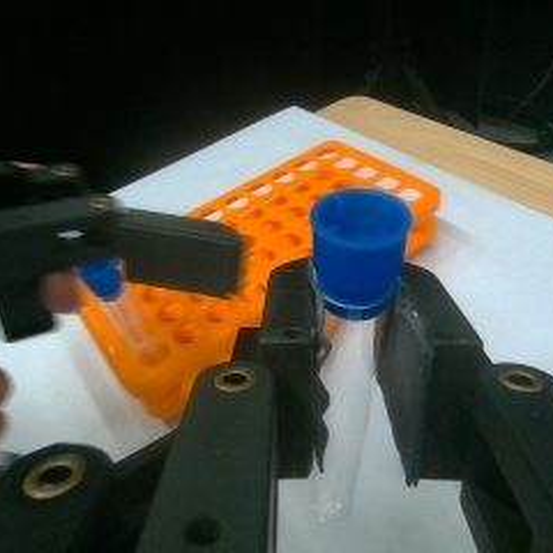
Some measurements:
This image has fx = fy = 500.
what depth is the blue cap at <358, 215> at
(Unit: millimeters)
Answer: 70 mm
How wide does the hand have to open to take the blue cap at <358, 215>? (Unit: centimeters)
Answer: 1.2 cm
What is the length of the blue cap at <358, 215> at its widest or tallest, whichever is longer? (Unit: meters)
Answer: 0.019 m
